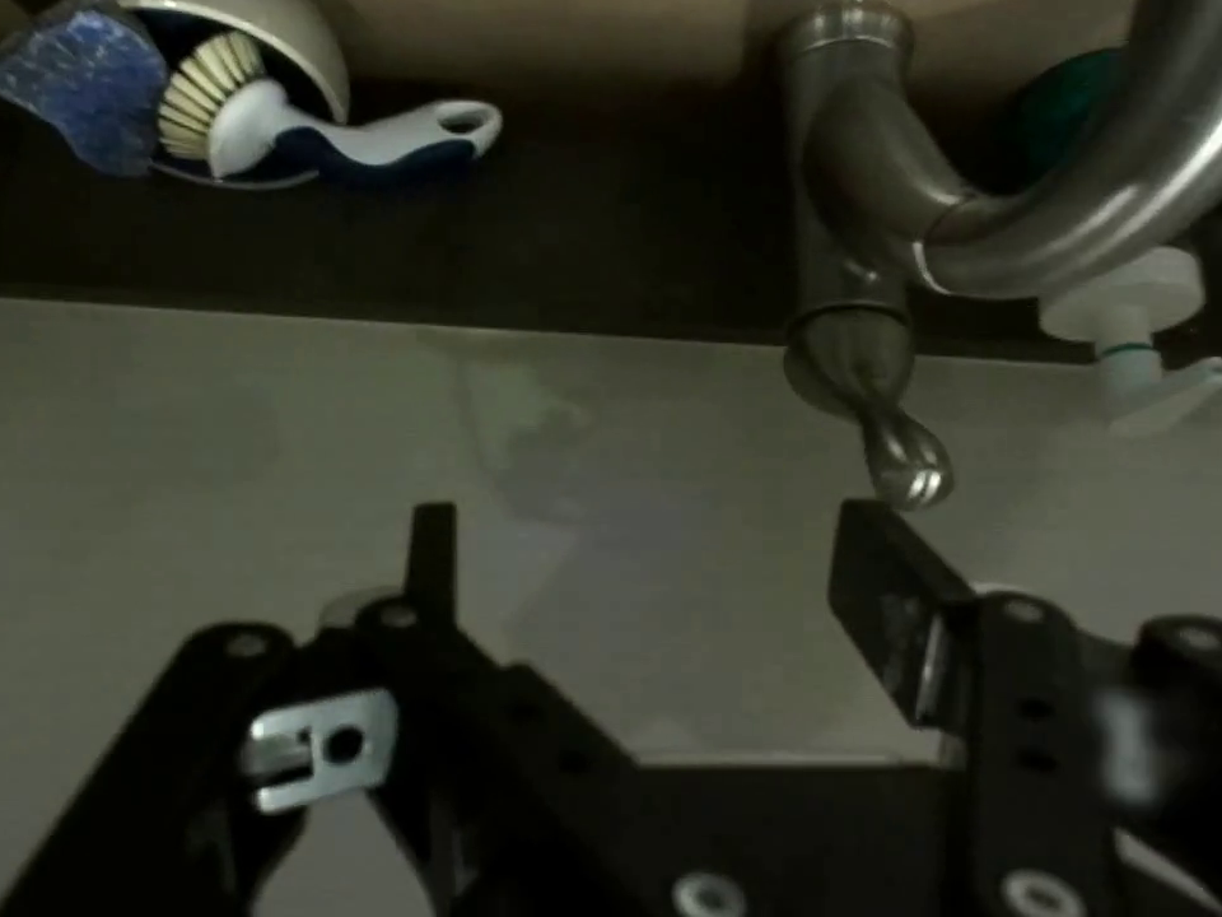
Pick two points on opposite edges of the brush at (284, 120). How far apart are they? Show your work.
Actual size ≈ 12.8 cm
Opposite edges: (167, 87), (450, 169)
Size in the image = √((450 - 167)² + (169 - 87)²) = 295 px
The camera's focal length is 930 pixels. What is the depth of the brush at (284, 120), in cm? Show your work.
Distance from the camera = focal length · actual size / size in the image = 930 · 12.8 / 295 = 40.4 cm
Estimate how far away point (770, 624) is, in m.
0.458
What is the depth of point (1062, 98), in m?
0.415
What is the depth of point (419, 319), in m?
0.490
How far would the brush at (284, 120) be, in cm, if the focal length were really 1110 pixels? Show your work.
Distance from the camera = focal length · actual size / size in the image = 1110 · 12.8 / 295 = 48.2 cm
